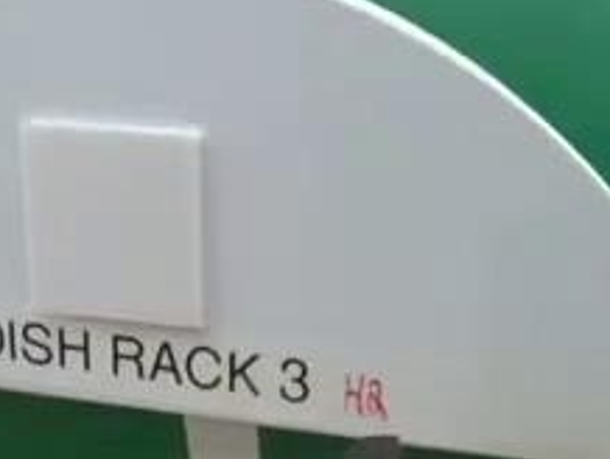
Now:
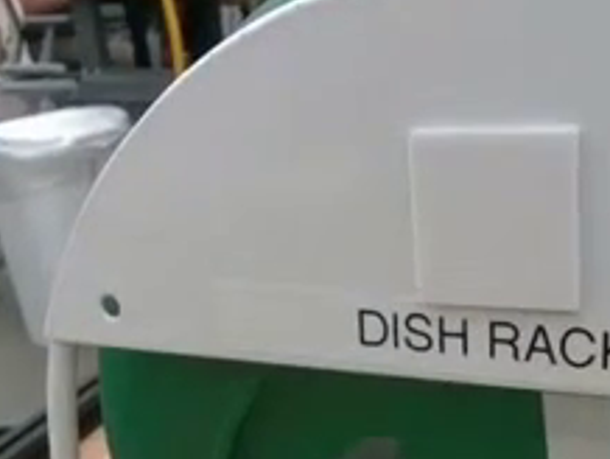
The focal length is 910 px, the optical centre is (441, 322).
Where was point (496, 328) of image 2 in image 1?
[119, 343]
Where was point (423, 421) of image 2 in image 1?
[59, 441]
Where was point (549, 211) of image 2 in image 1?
[170, 220]
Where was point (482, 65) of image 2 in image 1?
[101, 57]
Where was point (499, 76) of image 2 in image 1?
[119, 71]
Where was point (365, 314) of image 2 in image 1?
out of view
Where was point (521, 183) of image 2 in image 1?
[141, 188]
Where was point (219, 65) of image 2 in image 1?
out of view
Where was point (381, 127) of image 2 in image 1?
out of view
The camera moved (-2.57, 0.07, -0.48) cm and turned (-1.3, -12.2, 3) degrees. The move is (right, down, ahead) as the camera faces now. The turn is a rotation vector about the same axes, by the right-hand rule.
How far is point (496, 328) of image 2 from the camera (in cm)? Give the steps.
Match in image 1: (119, 343)
Lens distortion: small
With the camera's turn undone = (119, 343) rotated by (1.3, 12.2, -3) degrees = (326, 333)
Disparity in x = 326 - 496 = -170 px
Pixels from centre = 326 - 441 = -115 px
Depth = (focal length × move right - pixels from centre × move ahead) / disparity = (910 × (-2.57) - (-115) × (-0.48)) / (-170) = (-2338.7 - 55.2) / (-170) = -2393.9 / (-170) = 14.1 cm
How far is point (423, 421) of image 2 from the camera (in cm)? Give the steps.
Match in image 1: (59, 441)
Lens distortion: small
With the camera's turn undone = (59, 441) rotated by (1.3, 12.2, -3) degrees = (277, 427)
Disparity in x = 277 - 423 = -146 px
Pixels from centre = 277 - 441 = -164 px
Depth = (focal length × move right - pixels from centre × move ahead) / disparity = (910 × (-2.57) - (-164) × (-0.48)) / (-146) = (-2338.7 - 78.72) / (-146) = -2417.42 / (-146) = 16.6 cm
